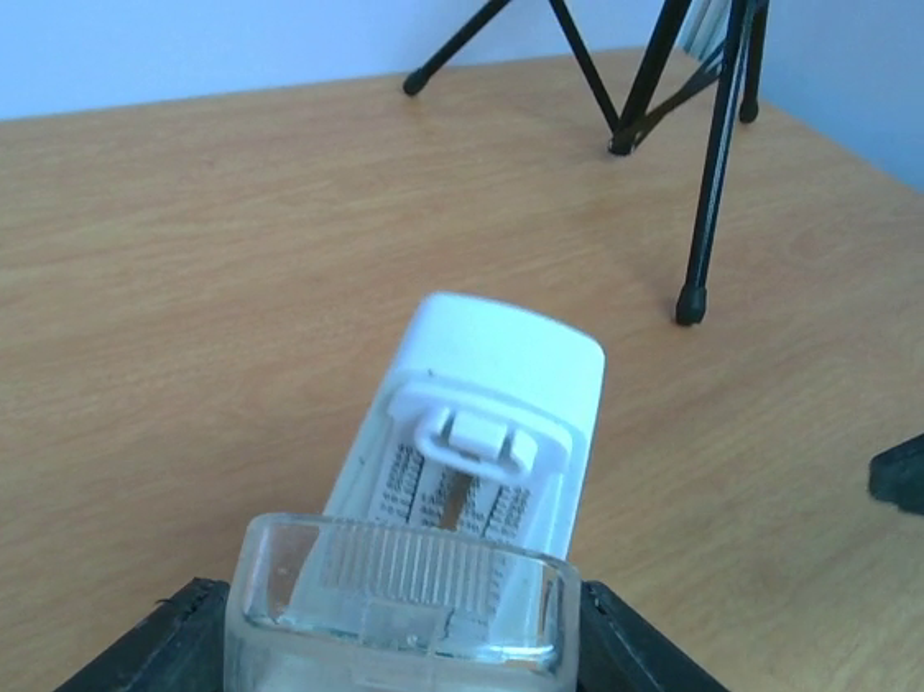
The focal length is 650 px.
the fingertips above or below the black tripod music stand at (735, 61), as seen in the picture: below
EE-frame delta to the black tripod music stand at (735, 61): right by 208 mm, up by 83 mm, forward by 381 mm
